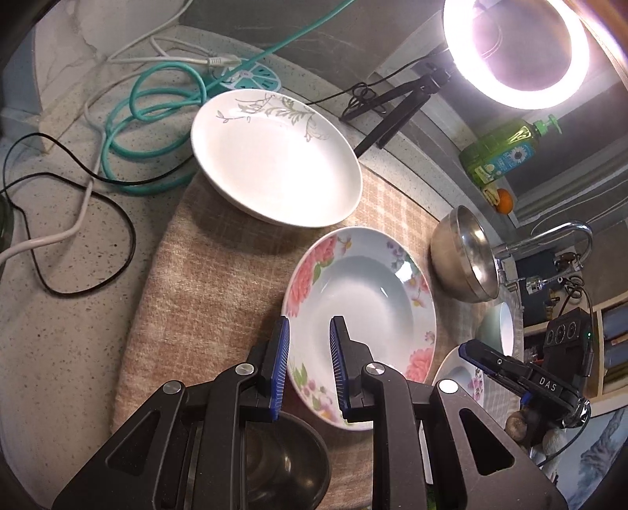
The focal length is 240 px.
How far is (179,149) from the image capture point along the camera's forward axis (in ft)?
0.702

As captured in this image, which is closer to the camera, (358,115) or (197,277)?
(197,277)

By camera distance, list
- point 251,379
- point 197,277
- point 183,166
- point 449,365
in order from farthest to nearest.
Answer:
point 449,365, point 183,166, point 197,277, point 251,379

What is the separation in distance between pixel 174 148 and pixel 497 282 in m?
0.468

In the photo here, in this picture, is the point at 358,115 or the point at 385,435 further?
the point at 358,115

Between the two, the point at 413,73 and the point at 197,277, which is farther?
the point at 413,73

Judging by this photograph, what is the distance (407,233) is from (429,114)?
1.176ft

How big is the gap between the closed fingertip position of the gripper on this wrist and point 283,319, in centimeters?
2.3

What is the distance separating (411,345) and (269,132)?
0.278 meters

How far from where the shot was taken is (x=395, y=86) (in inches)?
15.53

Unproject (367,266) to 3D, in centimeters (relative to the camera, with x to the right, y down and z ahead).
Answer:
(5.5, 0.6, 22.7)

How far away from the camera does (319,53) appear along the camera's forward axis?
0.284 meters

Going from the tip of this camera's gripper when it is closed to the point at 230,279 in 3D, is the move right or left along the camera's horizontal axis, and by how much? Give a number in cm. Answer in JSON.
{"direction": "left", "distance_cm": 5.9}

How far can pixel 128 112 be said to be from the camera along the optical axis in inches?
7.37

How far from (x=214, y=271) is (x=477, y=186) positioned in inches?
23.49

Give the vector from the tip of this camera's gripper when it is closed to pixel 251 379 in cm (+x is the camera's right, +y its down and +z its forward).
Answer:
(-2.0, 0.6, -5.7)

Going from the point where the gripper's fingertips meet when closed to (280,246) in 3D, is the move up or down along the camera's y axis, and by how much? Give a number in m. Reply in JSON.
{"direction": "up", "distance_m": 0.046}

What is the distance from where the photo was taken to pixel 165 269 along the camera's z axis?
0.147 m

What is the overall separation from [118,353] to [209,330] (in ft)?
0.281

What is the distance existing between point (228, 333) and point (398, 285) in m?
0.172

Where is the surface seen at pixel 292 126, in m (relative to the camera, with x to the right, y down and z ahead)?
(-0.021, -0.160, 0.257)

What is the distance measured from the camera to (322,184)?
25.3cm

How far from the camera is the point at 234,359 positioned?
15.8 centimetres

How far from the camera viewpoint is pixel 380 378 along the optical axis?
0.073 meters

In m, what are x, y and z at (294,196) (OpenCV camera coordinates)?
(-0.015, -0.062, 0.228)

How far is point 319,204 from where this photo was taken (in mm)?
233

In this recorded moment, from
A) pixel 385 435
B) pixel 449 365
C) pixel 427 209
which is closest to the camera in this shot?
pixel 385 435
